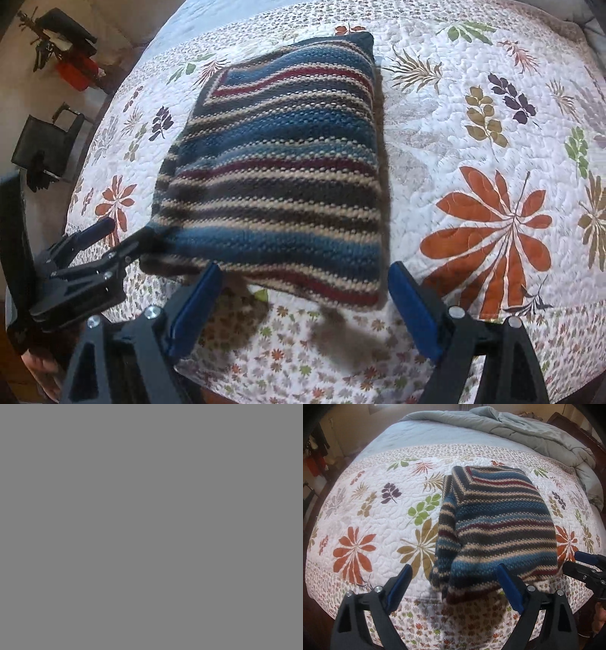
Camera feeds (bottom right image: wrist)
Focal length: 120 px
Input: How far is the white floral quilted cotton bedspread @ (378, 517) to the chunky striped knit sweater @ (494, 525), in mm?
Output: Somewhere around 270 mm.
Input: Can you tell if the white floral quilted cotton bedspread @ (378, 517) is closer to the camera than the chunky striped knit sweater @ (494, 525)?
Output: No
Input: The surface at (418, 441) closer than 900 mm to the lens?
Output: Yes
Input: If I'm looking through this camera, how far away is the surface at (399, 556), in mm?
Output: I'd say 218 mm.
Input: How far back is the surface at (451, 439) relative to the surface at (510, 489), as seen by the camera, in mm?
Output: I'd say 314 mm.
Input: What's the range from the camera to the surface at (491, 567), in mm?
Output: It's roughly 151 mm from the lens.
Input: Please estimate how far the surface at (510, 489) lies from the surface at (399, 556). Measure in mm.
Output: About 262 mm apart.
